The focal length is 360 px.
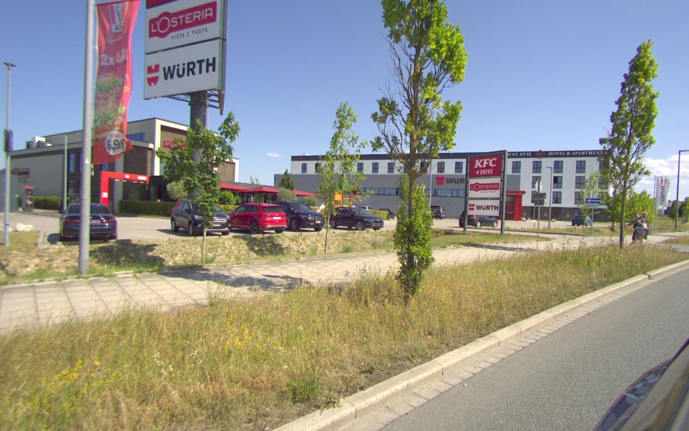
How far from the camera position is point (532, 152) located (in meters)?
79.6

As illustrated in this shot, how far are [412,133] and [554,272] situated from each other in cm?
478

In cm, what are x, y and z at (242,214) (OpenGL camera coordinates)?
(-545, 4, -1938)

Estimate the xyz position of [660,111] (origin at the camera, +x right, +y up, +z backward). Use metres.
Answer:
(10.24, 3.24, -11.87)

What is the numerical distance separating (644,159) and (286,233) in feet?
48.9

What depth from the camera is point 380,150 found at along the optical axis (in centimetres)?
568

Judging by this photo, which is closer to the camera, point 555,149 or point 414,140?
point 414,140

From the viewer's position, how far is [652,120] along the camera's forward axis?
11989 mm

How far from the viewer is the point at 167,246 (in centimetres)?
1436

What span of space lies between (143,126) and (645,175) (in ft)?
136

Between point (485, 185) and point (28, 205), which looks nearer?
point (485, 185)

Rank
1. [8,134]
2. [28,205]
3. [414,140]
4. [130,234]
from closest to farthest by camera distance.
[414,140]
[8,134]
[130,234]
[28,205]

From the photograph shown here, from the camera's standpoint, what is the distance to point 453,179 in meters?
57.2

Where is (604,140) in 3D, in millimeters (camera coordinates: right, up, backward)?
(9280, 2593, -13067)

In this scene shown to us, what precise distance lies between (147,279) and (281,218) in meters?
12.7

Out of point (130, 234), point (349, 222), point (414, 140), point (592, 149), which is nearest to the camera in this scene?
point (414, 140)

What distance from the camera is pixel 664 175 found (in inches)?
1864

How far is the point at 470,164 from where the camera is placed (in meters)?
20.9

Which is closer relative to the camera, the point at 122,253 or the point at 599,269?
the point at 599,269

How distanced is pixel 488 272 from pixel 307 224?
13676mm

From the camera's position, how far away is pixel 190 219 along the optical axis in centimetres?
1691

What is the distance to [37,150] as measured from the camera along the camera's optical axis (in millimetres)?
43973

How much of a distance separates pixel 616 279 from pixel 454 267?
3268 millimetres
